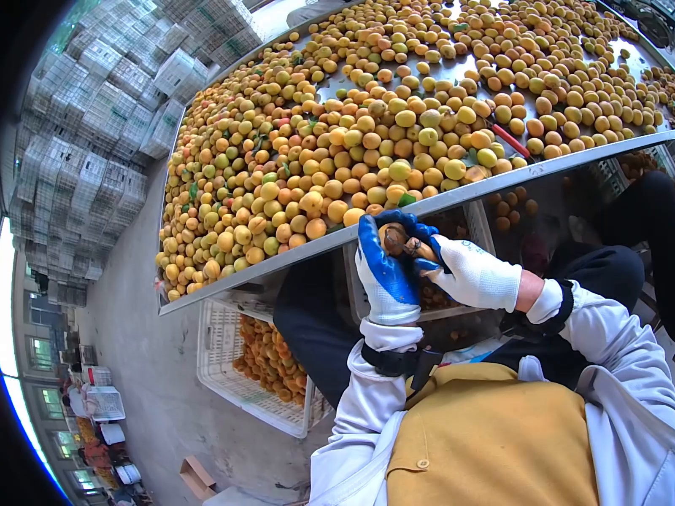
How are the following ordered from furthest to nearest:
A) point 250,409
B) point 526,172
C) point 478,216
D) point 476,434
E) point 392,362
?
point 250,409
point 478,216
point 526,172
point 392,362
point 476,434

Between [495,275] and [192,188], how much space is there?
83.5cm

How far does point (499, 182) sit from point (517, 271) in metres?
0.201

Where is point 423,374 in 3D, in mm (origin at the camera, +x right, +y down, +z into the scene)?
(110, 164, 308)

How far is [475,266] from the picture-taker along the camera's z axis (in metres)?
0.259

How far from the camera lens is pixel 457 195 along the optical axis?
15.62 inches

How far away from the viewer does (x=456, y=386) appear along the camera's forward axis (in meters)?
0.306

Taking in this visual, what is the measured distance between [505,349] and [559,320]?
0.232 meters

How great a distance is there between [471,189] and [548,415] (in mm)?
367

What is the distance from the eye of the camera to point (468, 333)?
706 mm

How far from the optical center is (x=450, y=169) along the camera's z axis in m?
0.413

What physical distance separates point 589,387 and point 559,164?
38.4 cm

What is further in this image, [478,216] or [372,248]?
[478,216]

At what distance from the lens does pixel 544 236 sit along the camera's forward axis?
0.638m

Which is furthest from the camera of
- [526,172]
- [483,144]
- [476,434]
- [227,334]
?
[227,334]

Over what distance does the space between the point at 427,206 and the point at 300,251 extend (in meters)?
0.253

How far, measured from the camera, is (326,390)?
0.509 metres

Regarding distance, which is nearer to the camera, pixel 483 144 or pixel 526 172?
pixel 526 172

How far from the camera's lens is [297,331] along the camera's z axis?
1.727ft

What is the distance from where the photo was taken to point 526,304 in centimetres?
23.1

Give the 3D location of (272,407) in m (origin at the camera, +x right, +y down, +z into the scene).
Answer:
(-0.243, 0.525, 0.762)

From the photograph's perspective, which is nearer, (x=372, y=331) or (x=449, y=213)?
(x=372, y=331)

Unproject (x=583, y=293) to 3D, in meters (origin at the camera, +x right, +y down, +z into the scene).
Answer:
(0.294, 0.051, 0.205)
